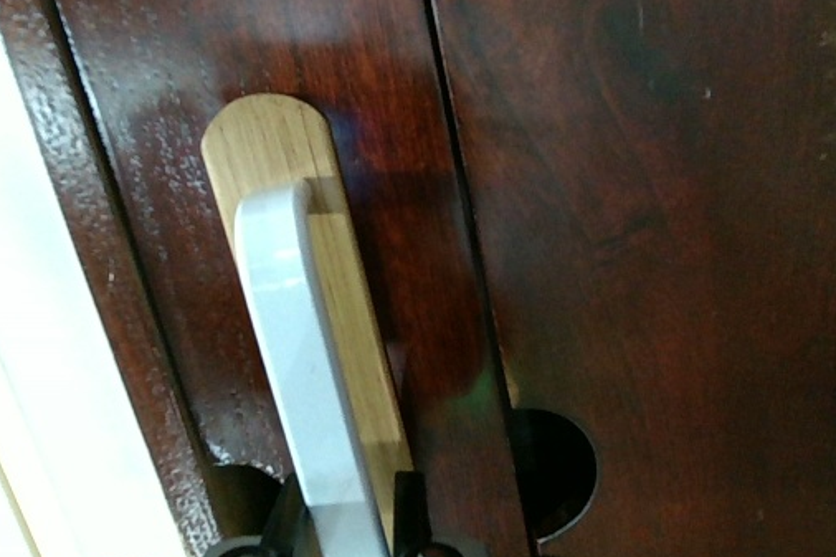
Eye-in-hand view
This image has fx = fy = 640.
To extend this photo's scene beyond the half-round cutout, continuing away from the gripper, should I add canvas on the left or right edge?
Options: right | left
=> right
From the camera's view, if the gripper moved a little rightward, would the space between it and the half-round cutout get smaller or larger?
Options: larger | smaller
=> smaller
